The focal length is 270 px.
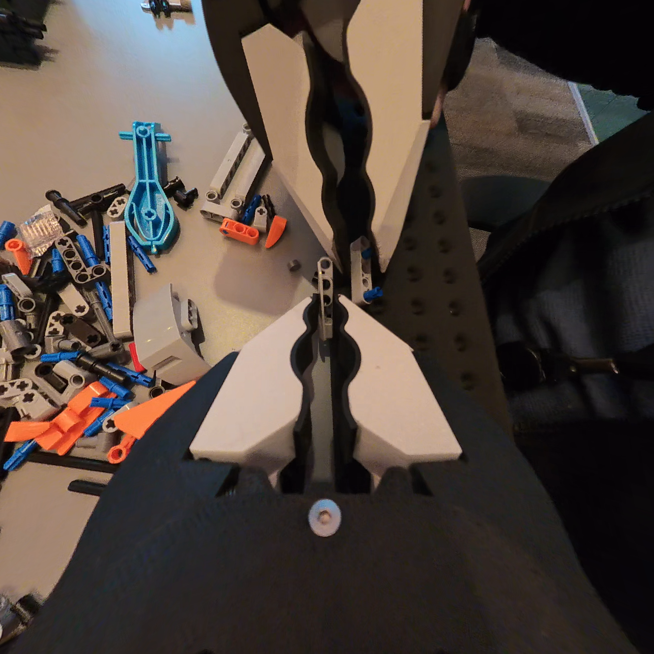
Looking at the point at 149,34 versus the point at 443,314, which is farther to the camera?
the point at 149,34

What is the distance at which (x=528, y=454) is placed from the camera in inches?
6.33

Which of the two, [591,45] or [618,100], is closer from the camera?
[591,45]

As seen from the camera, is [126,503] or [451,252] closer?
[126,503]

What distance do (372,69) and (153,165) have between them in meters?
0.142

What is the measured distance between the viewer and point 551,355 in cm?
15.7

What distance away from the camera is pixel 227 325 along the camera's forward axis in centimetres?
15.9

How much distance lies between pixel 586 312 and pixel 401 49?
0.541 ft

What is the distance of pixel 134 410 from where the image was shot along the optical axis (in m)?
0.128

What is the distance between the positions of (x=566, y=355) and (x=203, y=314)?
0.674 ft

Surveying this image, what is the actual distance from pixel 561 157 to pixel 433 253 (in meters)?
1.806

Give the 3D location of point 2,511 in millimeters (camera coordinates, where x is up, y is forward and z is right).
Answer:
(-80, 119, -141)

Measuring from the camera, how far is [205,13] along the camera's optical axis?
10.4 centimetres

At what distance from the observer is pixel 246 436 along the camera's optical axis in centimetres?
6.7

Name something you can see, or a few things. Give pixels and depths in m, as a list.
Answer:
- grey table (106,88): 0.193 m
- curved grey block (166,332): 0.134 m
- small orange beam (239,232): 0.175 m

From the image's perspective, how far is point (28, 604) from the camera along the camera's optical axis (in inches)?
4.32

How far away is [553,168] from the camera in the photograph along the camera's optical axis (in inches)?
52.39

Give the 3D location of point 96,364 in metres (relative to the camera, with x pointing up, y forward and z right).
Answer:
(-0.018, 0.133, -0.112)
